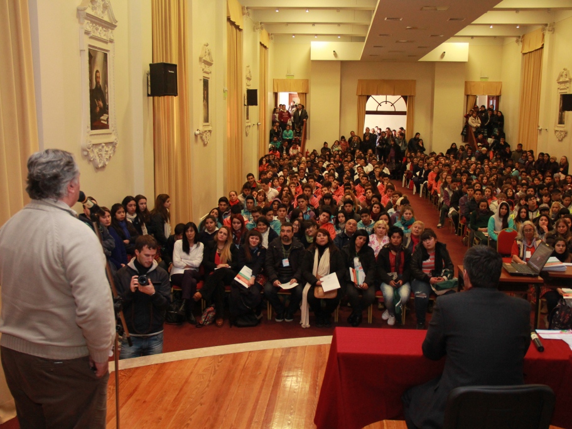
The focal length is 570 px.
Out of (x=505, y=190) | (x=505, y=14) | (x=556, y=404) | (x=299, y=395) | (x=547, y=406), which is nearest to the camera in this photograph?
(x=547, y=406)

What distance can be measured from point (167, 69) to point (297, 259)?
2.91 meters

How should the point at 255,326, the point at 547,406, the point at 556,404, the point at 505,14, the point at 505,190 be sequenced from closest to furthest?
the point at 547,406, the point at 556,404, the point at 255,326, the point at 505,190, the point at 505,14

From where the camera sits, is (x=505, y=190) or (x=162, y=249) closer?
(x=162, y=249)

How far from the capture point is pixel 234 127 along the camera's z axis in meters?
13.4

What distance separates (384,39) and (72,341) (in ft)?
50.7

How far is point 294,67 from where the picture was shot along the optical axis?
22.9m

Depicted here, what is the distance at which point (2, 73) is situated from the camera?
13.3 ft

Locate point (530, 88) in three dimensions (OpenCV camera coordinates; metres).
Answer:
(8.10, -4.17, 18.57)

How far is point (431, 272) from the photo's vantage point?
6498 millimetres

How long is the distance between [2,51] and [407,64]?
810 inches

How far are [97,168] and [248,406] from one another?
11.6ft

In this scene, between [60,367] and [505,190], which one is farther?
[505,190]

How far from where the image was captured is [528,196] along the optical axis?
974cm

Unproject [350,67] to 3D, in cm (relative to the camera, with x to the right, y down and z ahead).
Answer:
(264, -600, 2305)

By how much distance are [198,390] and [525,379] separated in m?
2.24

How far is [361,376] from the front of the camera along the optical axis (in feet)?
10.4

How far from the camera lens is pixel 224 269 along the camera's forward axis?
21.8ft

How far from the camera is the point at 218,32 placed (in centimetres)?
1143

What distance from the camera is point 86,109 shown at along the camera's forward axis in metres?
5.89

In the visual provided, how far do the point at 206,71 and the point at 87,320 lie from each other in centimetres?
863

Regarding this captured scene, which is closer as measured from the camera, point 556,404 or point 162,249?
point 556,404

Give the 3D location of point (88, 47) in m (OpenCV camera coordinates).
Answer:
(-2.06, -1.74, 5.94)
